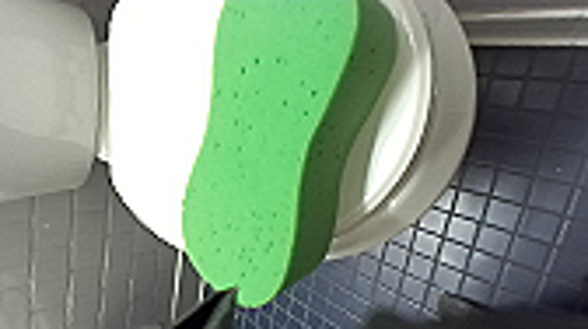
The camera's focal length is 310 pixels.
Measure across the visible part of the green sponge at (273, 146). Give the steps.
Real size: about 10.5 cm
Endpoints: (208, 134), (346, 160)
Apparent size = sqrt((346 - 208)^2 + (160 - 134)^2) = 140 px
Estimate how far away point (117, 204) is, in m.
0.821
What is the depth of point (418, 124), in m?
0.204
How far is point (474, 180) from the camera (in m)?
0.569
